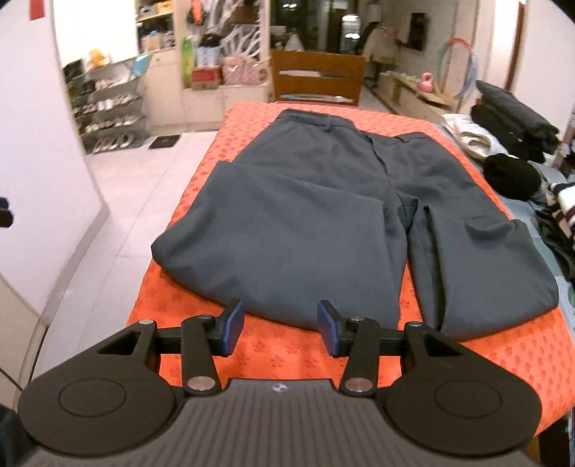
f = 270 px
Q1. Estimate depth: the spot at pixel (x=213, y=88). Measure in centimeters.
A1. 211.3 cm.

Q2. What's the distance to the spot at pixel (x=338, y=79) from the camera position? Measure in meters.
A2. 1.026 m from the camera.

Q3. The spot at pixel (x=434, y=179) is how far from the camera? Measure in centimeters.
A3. Estimated at 43.3 cm.

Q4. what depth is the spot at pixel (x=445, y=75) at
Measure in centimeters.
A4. Close to 240.5 cm.

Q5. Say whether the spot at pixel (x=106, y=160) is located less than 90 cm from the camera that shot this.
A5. No

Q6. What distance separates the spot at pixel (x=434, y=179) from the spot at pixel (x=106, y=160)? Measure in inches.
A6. I get 106.7 in.

